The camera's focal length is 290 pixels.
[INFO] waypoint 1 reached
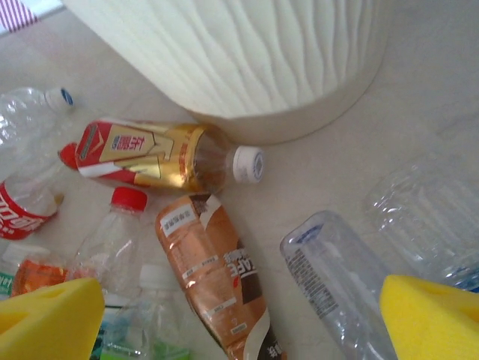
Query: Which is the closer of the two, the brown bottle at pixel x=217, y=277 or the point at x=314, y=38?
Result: the point at x=314, y=38
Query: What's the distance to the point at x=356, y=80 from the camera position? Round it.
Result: ~23cm
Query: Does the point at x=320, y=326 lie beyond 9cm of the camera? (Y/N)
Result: Y
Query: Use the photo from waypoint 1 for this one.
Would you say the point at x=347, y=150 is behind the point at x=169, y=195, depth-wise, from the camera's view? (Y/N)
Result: N
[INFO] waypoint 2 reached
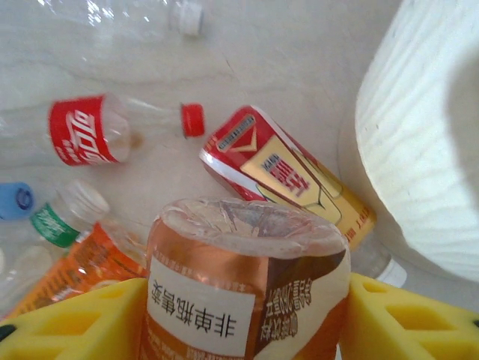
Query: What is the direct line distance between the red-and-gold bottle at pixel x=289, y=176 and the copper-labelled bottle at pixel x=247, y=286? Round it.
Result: ~16cm
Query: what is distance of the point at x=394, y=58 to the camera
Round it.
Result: ~15cm
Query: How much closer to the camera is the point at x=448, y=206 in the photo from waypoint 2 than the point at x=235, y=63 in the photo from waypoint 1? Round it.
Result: 3cm
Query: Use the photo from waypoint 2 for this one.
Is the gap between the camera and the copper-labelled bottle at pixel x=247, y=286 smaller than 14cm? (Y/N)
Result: Y
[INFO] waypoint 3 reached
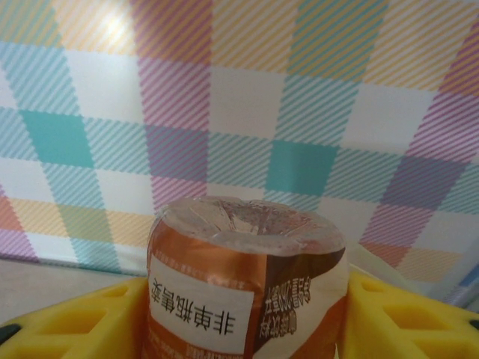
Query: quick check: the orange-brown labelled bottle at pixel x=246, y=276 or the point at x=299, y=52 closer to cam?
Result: the orange-brown labelled bottle at pixel x=246, y=276
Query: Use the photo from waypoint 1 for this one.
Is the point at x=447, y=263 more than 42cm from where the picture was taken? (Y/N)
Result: N
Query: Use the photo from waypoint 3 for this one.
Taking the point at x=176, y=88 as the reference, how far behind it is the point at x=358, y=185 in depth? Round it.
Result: ~7cm
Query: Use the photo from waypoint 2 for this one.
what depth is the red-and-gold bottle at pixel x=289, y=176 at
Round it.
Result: ~22cm
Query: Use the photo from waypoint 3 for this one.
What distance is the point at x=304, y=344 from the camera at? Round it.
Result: ~7cm
